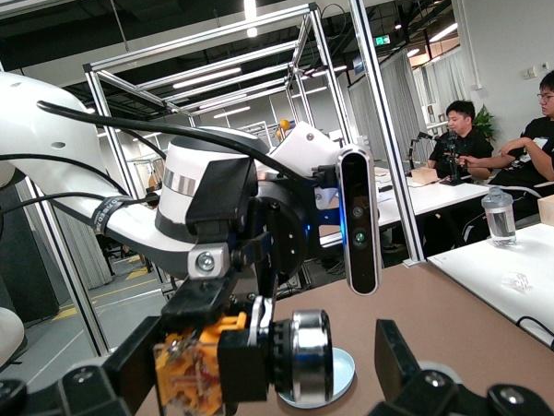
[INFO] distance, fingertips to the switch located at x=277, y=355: 15mm
